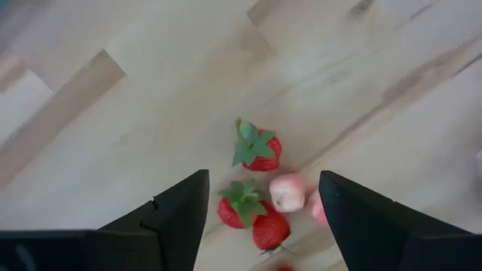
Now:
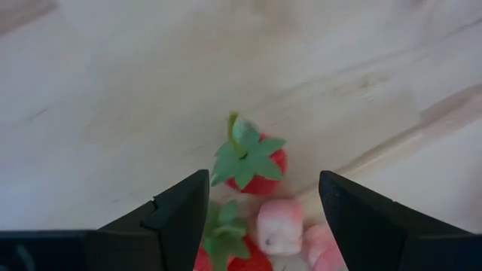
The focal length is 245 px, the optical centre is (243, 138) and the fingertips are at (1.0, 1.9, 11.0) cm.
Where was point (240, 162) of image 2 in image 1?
[248, 150]
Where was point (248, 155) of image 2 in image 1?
[253, 145]
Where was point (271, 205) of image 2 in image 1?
[280, 177]
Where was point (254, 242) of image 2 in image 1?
[270, 204]
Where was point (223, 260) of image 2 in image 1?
[248, 216]
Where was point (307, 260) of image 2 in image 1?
[312, 214]
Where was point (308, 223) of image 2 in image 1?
[310, 191]
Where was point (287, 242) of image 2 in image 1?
[292, 201]
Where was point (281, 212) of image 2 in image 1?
[287, 182]
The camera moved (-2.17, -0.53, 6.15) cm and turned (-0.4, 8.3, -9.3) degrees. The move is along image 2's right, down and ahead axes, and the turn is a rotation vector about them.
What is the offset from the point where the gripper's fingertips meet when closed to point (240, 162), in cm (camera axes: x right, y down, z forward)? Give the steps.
Same point in image 1: (248, 150)
Lens distortion: small
With the camera's turn undone = (248, 150) rotated by (0.4, -8.3, 9.3) degrees = (211, 146)
Shift in x = 211 − 240 = -29 px
Pixels from centre = 211 − 243 = -32 px
Depth = (focal length × move right − pixels from centre × move ahead) / shift = (245 × (-2.17) − (-32) × 6.15) / (-29) = (-531.65 − (-196.8)) / (-29) = -334.85 / (-29) = 11.5 cm
Right of the camera = (x − centre x) × depth / focal length = (240 − 243) × 11.5 / 245 = -0.1 cm
Down from the camera = (y − centre y) × depth / focal length = (162 − 138) × 11.5 / 245 = 1.1 cm
From the fingertips = (right, down, depth) − fingertips = (-0.1, 1.1, 11.5) − (1.0, 1.9, 11.0) = (-1.1, -0.8, 0.5) cm
Is that point where the fingertips would close? maybe
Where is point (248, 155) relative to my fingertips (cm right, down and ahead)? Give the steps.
Same point in image 1: (253, 145)
Lens distortion: small
With the camera's turn undone = (253, 145) rotated by (0.4, -8.3, 9.3) degrees = (216, 142)
Shift in x = 216 − 248 = -32 px
Pixels from centre = 216 − 243 = -27 px
Depth = (focal length × move right − pixels from centre × move ahead) / shift = (245 × (-2.17) − (-27) × 6.15) / (-32) = (-531.65 − (-166.05)) / (-32) = -365.6 / (-32) = 11.4 cm
Right of the camera = (x − centre x) × depth / focal length = (248 − 243) × 11.4 / 245 = 0.2 cm
Down from the camera = (y − centre y) × depth / focal length = (155 − 138) × 11.4 / 245 = 0.8 cm
From the fingertips = (right, down, depth) − fingertips = (0.2, 0.8, 11.4) − (1.0, 1.9, 11.0) = (-0.8, -1.1, 0.4) cm
Is that point where the fingertips would close? maybe
